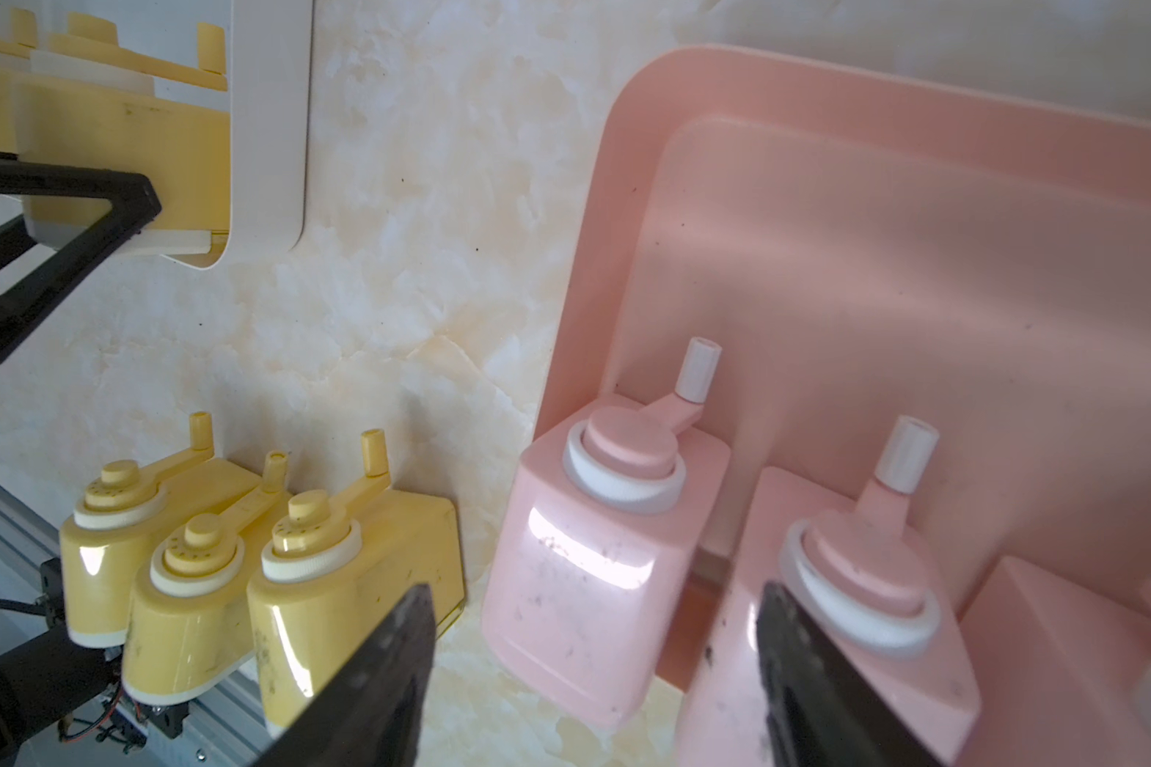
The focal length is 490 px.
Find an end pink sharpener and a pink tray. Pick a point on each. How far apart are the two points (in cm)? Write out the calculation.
End pink sharpener: at (618, 480), depth ≈ 12.7 cm
Pink tray: at (1039, 276), depth ≈ 14.4 cm
Offset in the image plane ≈ 13.5 cm
Depth offset = 14.4 - 12.7 = 1.7 cm
Straight-line distance = √(offset in the image plane² + depth offset²) = √(13.5² + 1.7²) = 13.6 cm
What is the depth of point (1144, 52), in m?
0.13
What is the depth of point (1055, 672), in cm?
11.8
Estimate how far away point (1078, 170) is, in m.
0.13
